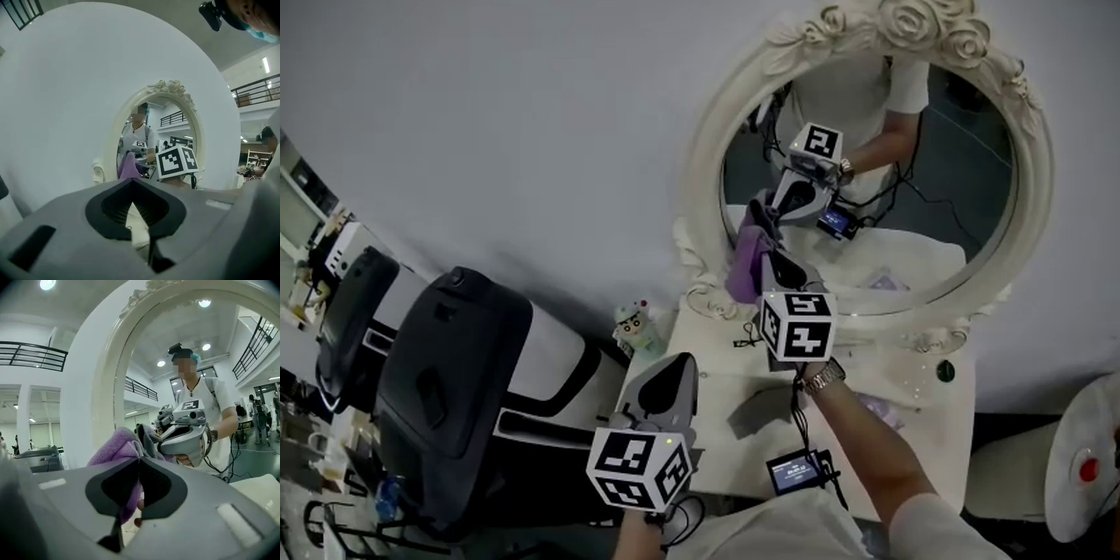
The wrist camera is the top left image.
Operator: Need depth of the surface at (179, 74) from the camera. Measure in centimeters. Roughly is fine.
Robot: Close to 40 cm.
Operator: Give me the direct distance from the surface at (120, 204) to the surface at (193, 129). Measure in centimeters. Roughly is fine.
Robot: About 53 cm.
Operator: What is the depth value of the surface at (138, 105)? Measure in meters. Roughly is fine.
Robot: About 0.32 m from the camera.
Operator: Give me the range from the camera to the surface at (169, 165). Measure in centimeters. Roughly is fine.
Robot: Around 18 cm.
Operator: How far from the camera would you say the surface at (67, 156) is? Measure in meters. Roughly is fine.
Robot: Estimated at 0.23 m.
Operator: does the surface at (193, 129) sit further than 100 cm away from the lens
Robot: No
